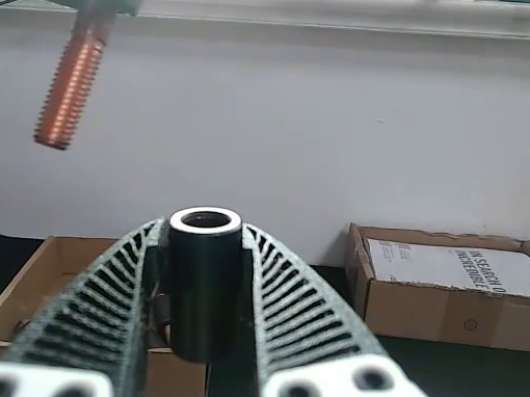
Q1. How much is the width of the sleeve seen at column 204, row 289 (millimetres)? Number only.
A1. 18

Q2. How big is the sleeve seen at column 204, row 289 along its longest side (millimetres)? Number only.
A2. 42

